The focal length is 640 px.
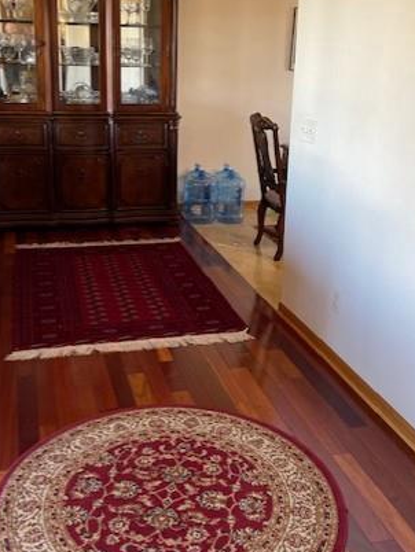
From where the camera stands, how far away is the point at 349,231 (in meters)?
2.88

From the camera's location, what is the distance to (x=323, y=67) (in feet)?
9.76

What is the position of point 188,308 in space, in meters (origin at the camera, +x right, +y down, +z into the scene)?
(-0.11, 0.18, 3.70)

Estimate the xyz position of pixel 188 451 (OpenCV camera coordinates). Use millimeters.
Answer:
(-69, 646, 2439)

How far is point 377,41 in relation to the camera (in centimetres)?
255

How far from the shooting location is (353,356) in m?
2.95

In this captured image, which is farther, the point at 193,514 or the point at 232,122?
the point at 232,122

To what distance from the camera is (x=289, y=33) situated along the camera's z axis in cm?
564

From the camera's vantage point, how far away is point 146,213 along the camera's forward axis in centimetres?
531

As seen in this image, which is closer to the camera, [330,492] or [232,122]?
[330,492]

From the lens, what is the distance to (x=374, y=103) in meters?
2.61

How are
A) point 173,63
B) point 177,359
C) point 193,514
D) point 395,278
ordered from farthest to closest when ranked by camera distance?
point 173,63, point 177,359, point 395,278, point 193,514

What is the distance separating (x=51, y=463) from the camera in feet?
7.68

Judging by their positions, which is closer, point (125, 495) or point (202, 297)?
point (125, 495)

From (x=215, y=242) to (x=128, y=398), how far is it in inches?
93.4

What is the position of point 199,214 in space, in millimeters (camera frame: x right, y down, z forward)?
(-67, -537, 5621)

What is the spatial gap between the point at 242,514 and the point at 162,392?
82 cm

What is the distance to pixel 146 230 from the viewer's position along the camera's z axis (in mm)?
5210

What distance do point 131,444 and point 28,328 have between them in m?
1.18

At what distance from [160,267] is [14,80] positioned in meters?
1.90

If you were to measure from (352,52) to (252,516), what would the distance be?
75.0 inches

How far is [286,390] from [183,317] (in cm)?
88

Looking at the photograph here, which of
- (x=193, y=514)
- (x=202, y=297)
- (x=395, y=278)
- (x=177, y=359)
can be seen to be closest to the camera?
(x=193, y=514)
